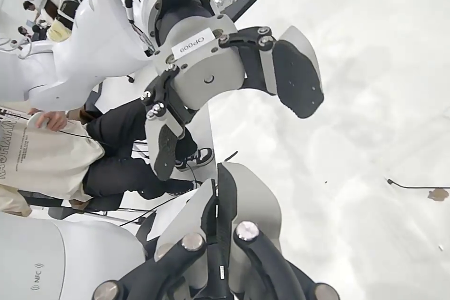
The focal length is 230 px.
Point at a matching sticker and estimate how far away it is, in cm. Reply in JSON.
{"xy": [191, 44], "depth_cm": 17.6}
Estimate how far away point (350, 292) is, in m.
0.209
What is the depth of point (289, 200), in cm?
27.4
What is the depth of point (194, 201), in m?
0.105
